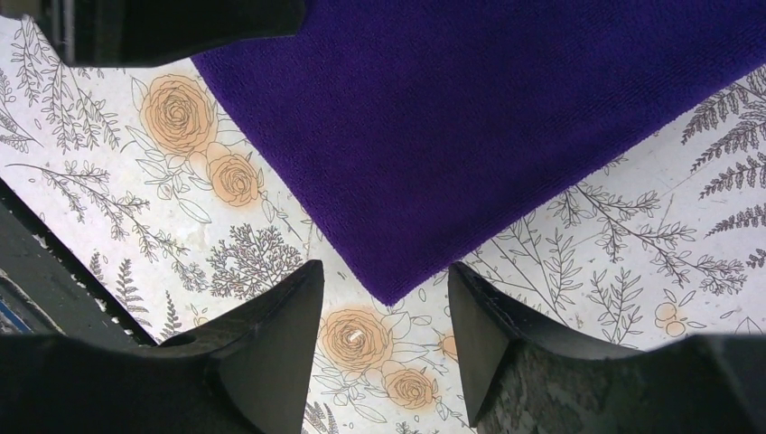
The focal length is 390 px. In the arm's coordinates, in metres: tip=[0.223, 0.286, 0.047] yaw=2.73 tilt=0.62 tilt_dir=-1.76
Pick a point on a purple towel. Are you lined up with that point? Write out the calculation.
Purple towel: pixel (434, 108)
Spot straight below the gripper: (395, 241)
Error right in the image ≈ 0.016 m
Error up in the image ≈ 0.058 m
Image right, in the arm's axes = (cos(yaw), sin(yaw)) = (cos(2.73), sin(2.73)) = (-0.916, 0.400)
Image up, in the arm's axes = (-sin(yaw), cos(yaw)) = (-0.400, -0.916)
Move = error right × image right + error up × image up = 0.016 × (-0.916, 0.400) + 0.058 × (-0.400, -0.916) = (-0.038, -0.047) m
New position = tip + move = (0.223, 0.286) + (-0.038, -0.047) = (0.185, 0.239) m
Distance to move = √((-0.038)² + (-0.047)²) = 0.060 m
Lined up (within 0.02 m)? 0.060 ≥ 0.02, so no
